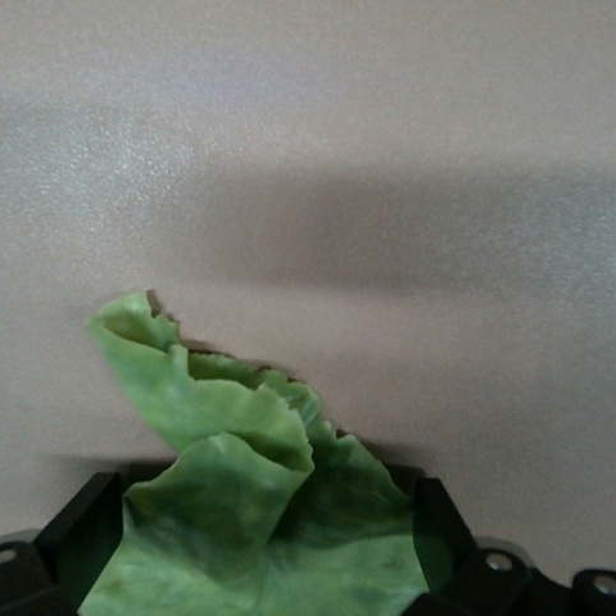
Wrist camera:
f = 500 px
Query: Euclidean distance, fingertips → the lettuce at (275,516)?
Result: 29 mm
